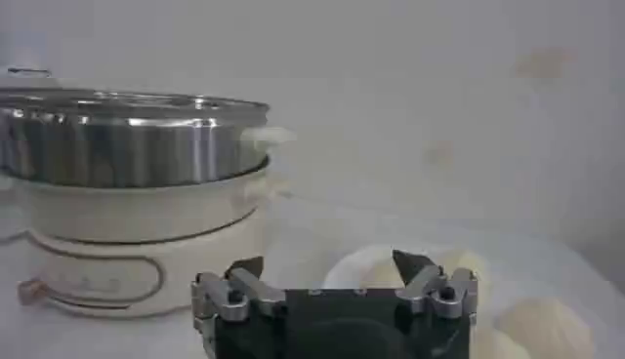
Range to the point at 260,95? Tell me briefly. Roughly 0.713m from the viewpoint.
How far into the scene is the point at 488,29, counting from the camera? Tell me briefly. The depth is 0.561m.
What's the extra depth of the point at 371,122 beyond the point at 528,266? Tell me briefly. By about 0.153m.
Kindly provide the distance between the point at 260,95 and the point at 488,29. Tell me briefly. Straight line: 0.464m.
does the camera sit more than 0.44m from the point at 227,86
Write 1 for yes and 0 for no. 1
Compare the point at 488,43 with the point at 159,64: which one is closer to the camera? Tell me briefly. The point at 488,43 is closer to the camera.
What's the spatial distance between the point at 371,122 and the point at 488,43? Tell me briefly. That's roughly 0.249m.
